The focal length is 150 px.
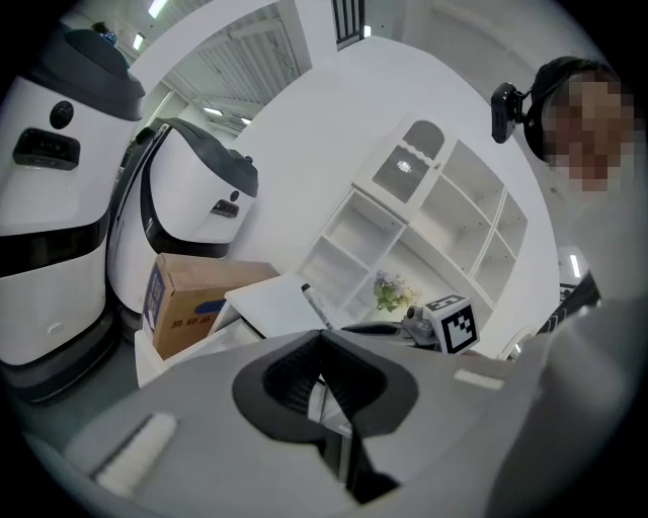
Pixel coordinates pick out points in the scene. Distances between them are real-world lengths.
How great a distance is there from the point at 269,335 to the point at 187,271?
0.311 meters

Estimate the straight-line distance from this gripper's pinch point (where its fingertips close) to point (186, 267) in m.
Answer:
0.481

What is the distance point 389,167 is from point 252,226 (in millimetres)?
869

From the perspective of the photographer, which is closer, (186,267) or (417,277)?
(186,267)

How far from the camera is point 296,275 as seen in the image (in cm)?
75.2

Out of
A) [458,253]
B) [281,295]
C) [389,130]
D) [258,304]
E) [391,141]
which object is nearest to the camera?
[258,304]

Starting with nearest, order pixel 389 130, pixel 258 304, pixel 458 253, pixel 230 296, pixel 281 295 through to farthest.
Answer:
pixel 230 296, pixel 258 304, pixel 281 295, pixel 458 253, pixel 389 130

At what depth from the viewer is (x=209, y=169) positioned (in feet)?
1.388

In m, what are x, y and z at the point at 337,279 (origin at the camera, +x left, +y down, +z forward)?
(-0.098, 0.134, 0.869)

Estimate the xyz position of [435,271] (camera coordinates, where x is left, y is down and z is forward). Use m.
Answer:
(-0.691, 0.092, 0.790)

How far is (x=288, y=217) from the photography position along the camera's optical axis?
92.9 centimetres

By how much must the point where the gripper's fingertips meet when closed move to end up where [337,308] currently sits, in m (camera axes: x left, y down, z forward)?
(-0.068, 0.178, 0.551)

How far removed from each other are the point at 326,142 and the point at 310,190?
0.380 metres

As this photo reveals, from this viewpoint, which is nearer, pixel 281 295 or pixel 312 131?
pixel 281 295

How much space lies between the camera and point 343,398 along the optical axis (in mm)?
73

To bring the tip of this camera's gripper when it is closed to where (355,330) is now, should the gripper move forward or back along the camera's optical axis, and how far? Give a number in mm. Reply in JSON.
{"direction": "forward", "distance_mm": 112}

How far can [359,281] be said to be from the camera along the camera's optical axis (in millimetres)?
660

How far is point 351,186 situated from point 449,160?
0.732 metres

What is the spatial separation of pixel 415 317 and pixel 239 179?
2.431ft

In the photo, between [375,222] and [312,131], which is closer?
[375,222]

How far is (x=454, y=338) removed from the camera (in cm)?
13.8

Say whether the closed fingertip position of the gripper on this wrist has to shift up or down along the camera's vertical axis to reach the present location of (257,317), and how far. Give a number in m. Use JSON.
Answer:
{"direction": "down", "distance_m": 0.084}

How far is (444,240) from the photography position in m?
0.778

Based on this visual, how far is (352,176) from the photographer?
2.823 ft

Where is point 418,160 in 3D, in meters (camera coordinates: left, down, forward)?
(-0.454, -0.446, 0.569)

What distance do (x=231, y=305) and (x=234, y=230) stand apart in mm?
539

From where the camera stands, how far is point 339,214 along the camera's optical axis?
705 mm
